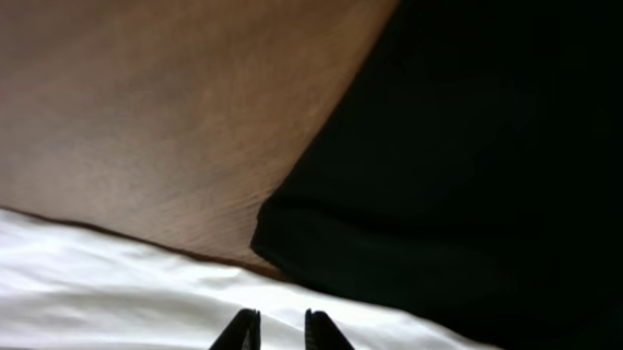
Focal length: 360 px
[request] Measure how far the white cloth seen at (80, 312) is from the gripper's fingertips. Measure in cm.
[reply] 18.0 cm.
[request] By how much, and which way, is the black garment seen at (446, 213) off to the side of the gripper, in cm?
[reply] 7.9 cm right.
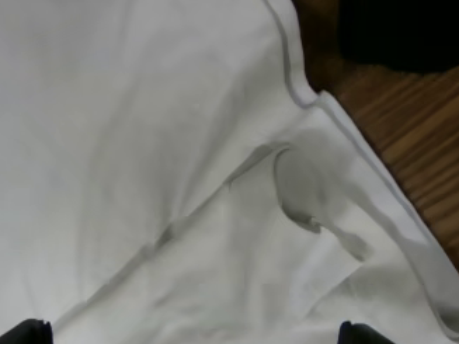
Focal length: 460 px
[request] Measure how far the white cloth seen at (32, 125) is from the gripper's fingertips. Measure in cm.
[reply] 17.0 cm.
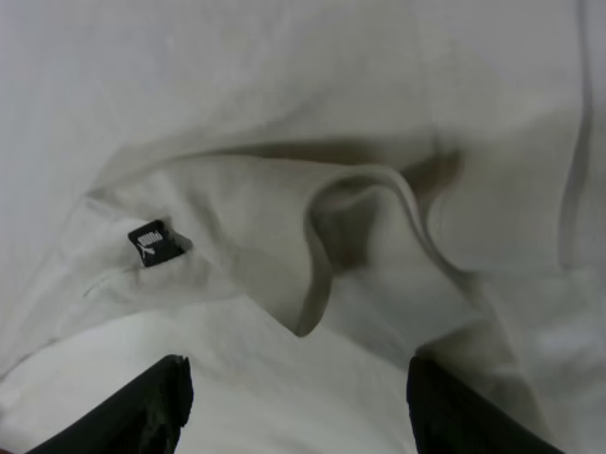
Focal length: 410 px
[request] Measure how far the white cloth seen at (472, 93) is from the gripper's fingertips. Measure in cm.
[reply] 7.0 cm.
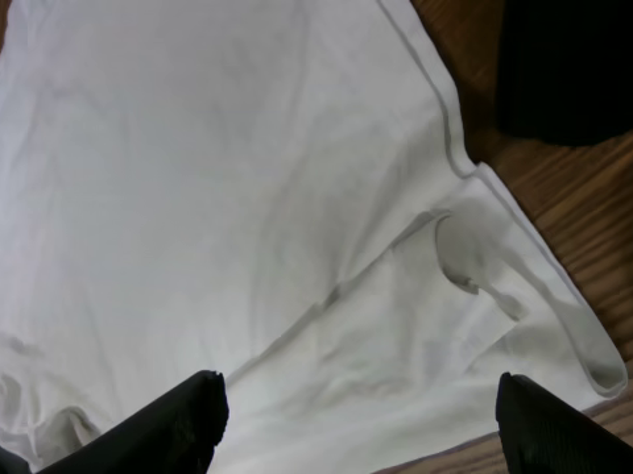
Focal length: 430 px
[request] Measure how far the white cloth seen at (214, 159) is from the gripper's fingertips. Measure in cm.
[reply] 16.6 cm.
